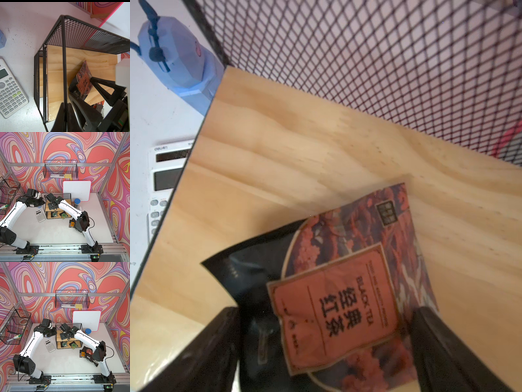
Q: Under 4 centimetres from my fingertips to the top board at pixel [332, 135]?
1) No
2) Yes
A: 1)
